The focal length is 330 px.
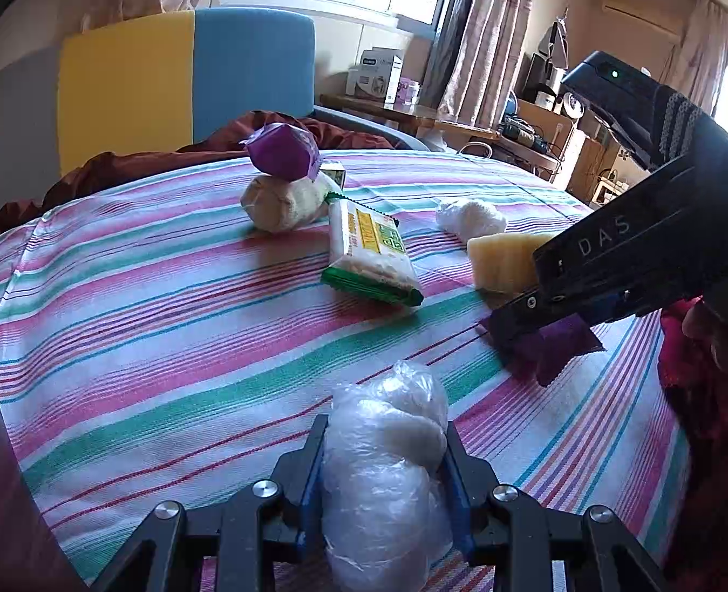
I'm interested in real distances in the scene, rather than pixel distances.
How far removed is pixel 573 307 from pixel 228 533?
0.146m

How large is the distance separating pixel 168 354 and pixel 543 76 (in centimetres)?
280.0

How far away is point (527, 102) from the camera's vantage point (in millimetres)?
1751

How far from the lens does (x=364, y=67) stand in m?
1.091

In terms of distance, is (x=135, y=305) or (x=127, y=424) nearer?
(x=127, y=424)

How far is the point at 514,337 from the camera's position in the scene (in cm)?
16.4

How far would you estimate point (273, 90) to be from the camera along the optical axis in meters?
0.800

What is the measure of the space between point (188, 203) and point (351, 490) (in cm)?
28.3

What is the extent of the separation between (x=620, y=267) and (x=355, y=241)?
13.9cm

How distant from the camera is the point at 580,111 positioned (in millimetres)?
1708

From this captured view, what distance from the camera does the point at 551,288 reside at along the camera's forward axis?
106 millimetres

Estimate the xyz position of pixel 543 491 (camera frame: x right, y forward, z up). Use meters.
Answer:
(0.076, 0.107, -0.081)

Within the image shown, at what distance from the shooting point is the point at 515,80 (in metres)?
1.401

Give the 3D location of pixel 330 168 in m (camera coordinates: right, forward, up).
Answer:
(-0.032, 0.298, 0.122)

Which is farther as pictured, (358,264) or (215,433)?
(358,264)

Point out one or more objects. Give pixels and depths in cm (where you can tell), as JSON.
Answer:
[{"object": "purple packet", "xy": [557, 347], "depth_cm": 14.6}, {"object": "blue-yellow chair", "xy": [184, 72]}, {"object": "sponge", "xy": [503, 261], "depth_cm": 20.3}, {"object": "striped tablecloth", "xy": [141, 342], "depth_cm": 13.7}]

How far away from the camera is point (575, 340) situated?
0.472 feet

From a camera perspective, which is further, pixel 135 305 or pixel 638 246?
pixel 135 305
